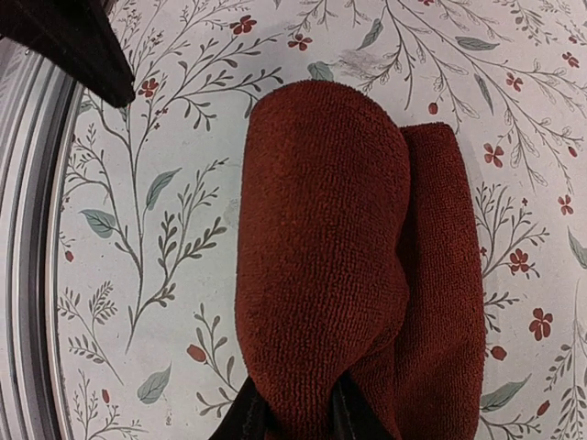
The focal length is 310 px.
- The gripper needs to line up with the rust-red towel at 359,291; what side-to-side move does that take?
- 1.6 centimetres to the right.
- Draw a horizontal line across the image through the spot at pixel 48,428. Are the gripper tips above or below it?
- Above.
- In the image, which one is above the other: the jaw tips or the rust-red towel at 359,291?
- The rust-red towel at 359,291.
